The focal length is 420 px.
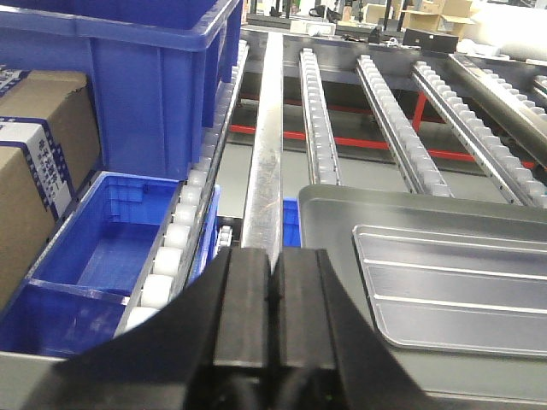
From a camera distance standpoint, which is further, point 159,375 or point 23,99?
point 23,99

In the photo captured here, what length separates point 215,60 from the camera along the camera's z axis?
53.0 cm

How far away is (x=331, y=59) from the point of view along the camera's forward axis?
1.03m

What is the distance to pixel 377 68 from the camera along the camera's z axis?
95.3 cm

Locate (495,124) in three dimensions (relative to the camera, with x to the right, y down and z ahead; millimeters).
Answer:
(470, -126, 863)

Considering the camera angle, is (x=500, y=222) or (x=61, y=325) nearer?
(x=500, y=222)

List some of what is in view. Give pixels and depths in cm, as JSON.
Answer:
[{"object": "similar tall blue plastic crate", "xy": [146, 95], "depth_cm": 43.0}]

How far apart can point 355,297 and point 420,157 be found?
0.34 metres

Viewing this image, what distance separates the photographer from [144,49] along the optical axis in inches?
15.85

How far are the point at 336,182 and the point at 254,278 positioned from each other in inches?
17.58

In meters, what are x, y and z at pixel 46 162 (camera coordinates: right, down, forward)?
(-0.184, -0.020, 0.361)

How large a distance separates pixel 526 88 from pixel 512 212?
702 millimetres

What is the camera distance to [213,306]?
0.286 ft

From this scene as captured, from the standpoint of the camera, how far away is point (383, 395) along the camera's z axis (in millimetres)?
63

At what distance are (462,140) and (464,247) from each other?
377 mm

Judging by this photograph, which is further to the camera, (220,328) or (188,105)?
(188,105)

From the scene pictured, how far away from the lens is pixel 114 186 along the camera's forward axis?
1.25 meters

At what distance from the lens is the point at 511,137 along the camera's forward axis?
0.79 m
